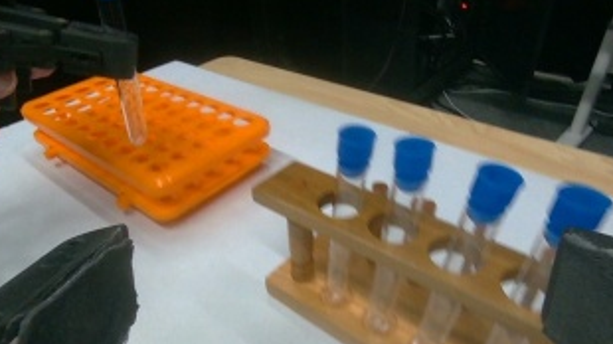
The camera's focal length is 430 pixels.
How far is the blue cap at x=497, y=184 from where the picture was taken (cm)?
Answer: 14.8
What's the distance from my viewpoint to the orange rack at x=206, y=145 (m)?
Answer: 0.348
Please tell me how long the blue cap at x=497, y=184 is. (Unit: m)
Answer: 0.022
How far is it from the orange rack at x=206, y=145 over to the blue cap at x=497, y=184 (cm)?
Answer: 25.0
